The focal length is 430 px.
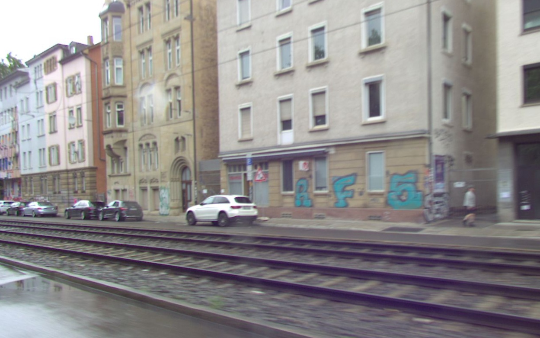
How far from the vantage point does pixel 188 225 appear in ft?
93.3

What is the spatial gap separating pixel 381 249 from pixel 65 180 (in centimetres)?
4345

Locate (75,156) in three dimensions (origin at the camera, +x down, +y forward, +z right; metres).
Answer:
(-1.12, 45.52, -19.21)

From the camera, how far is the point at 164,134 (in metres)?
33.9

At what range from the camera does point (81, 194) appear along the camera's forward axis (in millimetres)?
44813

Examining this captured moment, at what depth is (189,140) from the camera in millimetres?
31583

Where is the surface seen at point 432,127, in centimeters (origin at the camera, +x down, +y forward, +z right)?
(-187, 1962, 760)

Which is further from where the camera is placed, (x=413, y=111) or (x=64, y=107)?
(x=64, y=107)

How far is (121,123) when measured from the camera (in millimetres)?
41830

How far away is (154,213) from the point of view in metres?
35.4

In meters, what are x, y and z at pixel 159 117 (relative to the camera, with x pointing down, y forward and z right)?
(-3.75, 34.39, -8.33)

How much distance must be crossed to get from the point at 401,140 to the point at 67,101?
3853cm

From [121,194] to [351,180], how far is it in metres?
24.2

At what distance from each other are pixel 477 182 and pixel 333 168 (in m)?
7.10

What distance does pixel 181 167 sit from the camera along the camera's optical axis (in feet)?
107

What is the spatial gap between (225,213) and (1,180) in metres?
57.2

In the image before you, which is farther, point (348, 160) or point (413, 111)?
point (348, 160)

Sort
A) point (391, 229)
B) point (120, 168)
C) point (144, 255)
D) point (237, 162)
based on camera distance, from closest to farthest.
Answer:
point (144, 255) → point (391, 229) → point (237, 162) → point (120, 168)

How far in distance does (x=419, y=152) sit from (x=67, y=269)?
14758 millimetres

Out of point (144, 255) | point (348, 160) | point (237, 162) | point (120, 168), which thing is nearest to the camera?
point (144, 255)

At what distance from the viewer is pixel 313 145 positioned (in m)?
23.2

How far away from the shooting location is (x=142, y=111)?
36.7 m

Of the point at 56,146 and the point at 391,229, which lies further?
the point at 56,146
